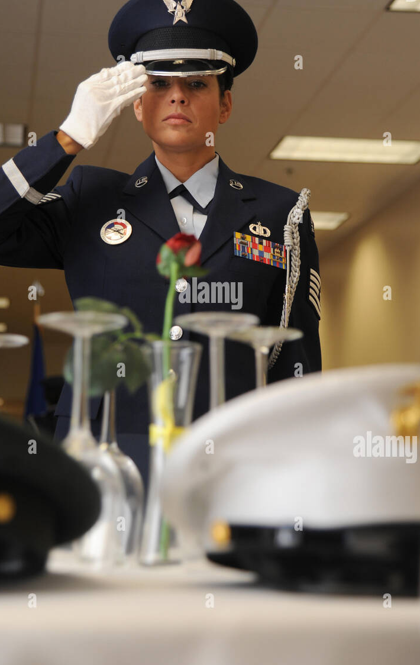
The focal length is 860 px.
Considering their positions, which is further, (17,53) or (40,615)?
(17,53)

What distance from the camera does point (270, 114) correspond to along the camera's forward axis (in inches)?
194

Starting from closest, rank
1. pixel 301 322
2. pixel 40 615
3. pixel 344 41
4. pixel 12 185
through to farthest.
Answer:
pixel 40 615 < pixel 12 185 < pixel 301 322 < pixel 344 41

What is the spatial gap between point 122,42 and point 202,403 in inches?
27.8

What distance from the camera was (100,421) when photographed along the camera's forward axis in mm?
1118

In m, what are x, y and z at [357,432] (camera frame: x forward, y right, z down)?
(0.48, 0.08, 0.06)

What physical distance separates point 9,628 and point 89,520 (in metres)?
0.14

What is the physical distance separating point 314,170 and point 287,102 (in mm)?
1276

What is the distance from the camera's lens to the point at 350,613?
43 centimetres

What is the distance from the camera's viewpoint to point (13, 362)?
14823 millimetres

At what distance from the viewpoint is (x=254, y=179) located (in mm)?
1465

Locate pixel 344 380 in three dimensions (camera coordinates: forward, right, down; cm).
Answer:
(46, 7, 3)

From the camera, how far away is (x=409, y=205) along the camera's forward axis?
20.7 ft

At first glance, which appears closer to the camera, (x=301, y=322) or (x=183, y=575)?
(x=183, y=575)

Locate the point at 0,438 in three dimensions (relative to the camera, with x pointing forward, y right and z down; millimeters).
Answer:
(475, -116, 59)

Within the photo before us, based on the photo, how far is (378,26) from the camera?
155 inches

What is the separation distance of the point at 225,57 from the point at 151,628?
115cm

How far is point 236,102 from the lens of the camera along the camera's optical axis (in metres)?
4.75

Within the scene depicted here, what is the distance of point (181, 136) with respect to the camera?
4.26 ft

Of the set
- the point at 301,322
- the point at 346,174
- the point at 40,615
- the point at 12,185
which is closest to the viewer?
the point at 40,615

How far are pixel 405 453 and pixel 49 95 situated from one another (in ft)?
14.9

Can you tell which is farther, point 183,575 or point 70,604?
point 183,575

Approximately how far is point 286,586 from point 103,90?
0.80 metres
